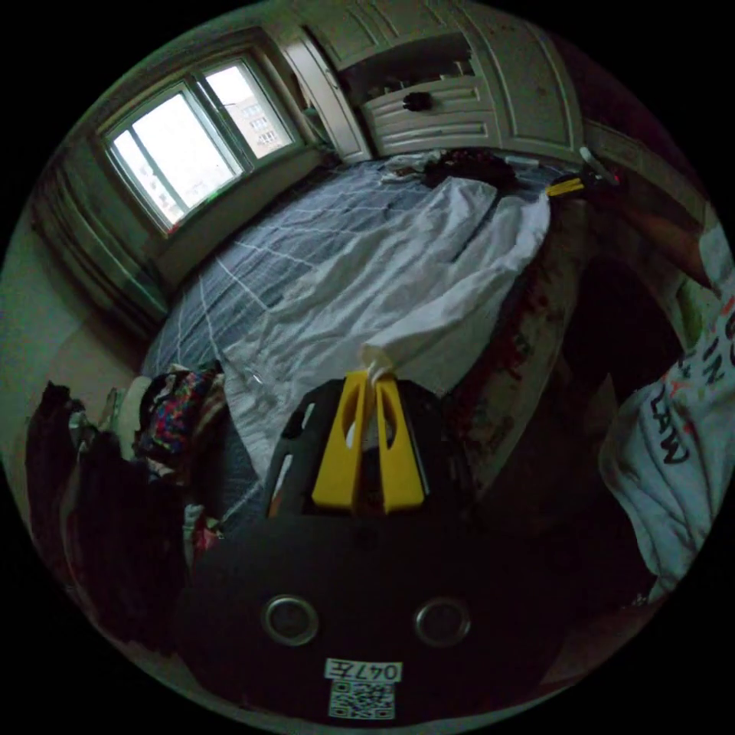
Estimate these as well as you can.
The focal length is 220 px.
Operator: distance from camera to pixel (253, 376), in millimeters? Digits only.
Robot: 393
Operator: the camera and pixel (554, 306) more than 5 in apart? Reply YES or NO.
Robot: YES
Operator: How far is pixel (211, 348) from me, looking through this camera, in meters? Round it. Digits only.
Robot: 0.57
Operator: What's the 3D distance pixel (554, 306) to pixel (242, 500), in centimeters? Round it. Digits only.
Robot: 65
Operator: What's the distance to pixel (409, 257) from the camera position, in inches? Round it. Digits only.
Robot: 18
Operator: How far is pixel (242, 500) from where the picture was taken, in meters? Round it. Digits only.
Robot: 0.29
